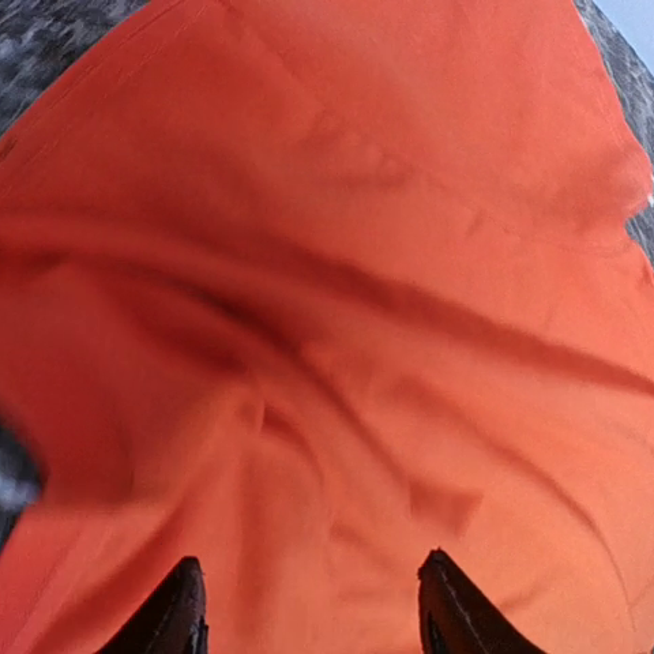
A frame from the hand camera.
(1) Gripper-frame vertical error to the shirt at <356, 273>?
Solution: Up by 4.5cm
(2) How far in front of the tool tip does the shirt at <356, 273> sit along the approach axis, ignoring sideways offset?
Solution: Approximately 7.4cm
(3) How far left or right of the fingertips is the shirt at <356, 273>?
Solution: Right by 1.3cm
